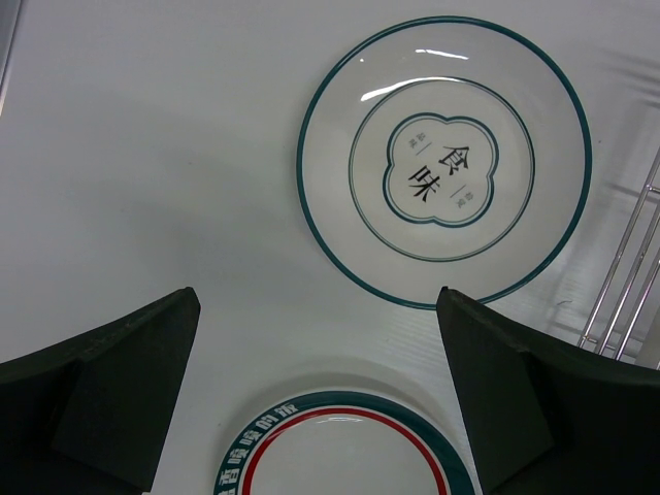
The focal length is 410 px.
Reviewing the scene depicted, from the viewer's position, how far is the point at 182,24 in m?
0.304

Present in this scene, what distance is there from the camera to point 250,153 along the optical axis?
1.002 feet

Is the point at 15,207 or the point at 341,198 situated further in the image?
the point at 15,207

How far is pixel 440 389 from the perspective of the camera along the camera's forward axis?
1.001ft

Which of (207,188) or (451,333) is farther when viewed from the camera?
(207,188)

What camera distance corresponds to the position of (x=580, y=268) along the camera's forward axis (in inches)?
11.53

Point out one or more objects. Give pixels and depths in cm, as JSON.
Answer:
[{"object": "teal-rimmed plate", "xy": [443, 160], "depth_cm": 29.2}]

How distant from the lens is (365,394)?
30.4cm

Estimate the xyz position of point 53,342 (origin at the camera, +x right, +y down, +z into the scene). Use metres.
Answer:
(-0.228, 0.077, 0.325)

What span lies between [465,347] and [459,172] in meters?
0.196

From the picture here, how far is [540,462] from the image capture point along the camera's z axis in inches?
3.11

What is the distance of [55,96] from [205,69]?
0.405 feet

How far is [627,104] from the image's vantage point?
28.4 centimetres

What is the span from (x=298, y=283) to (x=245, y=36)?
0.621 feet

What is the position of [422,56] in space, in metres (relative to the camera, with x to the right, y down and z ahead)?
(0.062, -0.135, 0.283)

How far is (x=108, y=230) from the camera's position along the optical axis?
0.317 metres

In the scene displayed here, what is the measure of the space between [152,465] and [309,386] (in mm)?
206

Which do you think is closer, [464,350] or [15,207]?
[464,350]
